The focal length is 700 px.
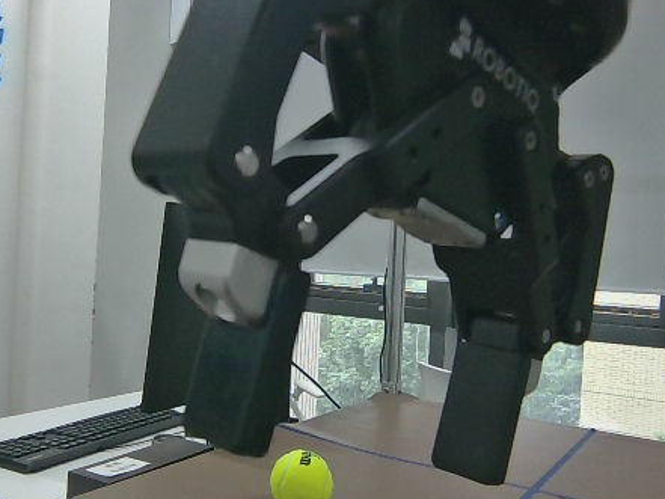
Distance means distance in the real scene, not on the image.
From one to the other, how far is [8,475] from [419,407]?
71.6 cm

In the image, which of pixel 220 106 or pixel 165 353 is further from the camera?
pixel 165 353

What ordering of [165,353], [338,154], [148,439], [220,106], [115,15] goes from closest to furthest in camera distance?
[220,106]
[338,154]
[165,353]
[148,439]
[115,15]

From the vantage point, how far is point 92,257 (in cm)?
234.8

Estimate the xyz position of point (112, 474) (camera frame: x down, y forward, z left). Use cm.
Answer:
(30.8, 94.5, 30.2)

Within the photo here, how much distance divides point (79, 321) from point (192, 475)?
1.658 metres

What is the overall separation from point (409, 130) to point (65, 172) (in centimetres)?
246.1

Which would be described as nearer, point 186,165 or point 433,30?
point 186,165

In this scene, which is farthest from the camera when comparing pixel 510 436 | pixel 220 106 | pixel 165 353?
pixel 165 353

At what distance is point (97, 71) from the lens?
236.2cm

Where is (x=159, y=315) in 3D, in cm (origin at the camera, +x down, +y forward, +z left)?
(9.8, 102.0, 25.5)

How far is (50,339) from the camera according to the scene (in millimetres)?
2417

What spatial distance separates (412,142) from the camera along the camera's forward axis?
15.0cm

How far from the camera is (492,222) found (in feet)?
0.613

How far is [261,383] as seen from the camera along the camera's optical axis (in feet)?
0.439

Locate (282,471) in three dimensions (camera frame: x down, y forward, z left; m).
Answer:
(0.239, 0.752, 0.054)

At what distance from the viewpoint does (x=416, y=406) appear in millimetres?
1321

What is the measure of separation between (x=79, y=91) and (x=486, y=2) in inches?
96.67

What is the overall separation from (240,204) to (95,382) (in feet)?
7.933

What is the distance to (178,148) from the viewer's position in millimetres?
119

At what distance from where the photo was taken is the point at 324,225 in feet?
0.451

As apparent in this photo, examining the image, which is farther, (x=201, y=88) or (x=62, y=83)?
(x=62, y=83)

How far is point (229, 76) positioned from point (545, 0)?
0.088 metres
